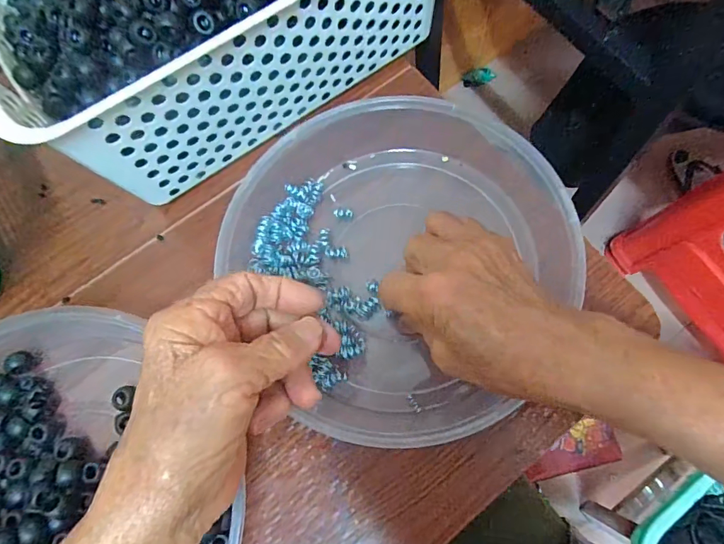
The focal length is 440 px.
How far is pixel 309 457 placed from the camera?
0.285 meters

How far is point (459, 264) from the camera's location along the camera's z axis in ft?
0.703

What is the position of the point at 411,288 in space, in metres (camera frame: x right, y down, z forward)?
(0.025, 0.008, 0.219)

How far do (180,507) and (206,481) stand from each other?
0.038 ft

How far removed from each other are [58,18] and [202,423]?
28.7cm

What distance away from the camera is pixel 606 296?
0.289m

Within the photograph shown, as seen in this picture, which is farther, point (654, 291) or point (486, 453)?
point (654, 291)

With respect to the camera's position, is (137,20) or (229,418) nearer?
(229,418)

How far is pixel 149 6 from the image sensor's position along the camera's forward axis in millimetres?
274

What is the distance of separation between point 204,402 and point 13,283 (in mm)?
264

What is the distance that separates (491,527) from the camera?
1.158 ft

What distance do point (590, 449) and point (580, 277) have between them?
18.46 inches

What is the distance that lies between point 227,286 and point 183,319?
0.098ft

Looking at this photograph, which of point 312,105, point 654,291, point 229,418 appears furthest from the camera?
point 654,291

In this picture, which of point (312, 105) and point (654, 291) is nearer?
point (312, 105)

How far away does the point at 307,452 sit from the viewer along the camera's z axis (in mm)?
286

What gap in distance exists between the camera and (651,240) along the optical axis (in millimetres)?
725

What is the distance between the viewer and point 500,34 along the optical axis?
975mm

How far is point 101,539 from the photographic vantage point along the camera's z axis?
0.552 ft

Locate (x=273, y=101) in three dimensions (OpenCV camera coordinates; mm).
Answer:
(-62, -122, 326)

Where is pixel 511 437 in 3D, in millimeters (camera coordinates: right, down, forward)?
(96, 105, 273)

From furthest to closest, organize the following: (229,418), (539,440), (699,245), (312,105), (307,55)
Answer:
1. (699,245)
2. (312,105)
3. (307,55)
4. (539,440)
5. (229,418)

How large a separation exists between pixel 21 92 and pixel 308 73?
0.603ft
